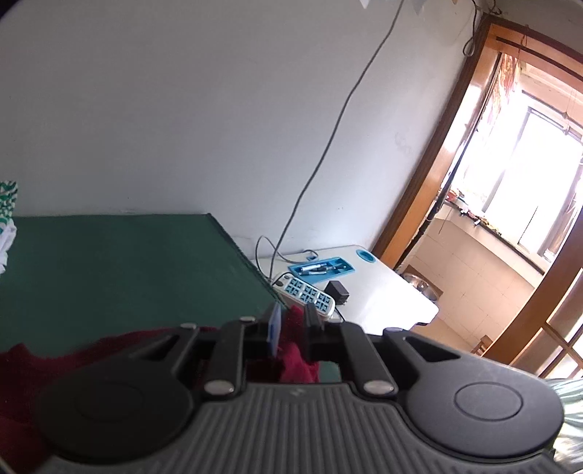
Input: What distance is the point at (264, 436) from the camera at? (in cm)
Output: 4.3
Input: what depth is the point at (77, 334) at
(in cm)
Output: 22.6
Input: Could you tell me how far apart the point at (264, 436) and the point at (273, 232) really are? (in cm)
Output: 77.3
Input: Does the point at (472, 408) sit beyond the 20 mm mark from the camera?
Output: Yes.
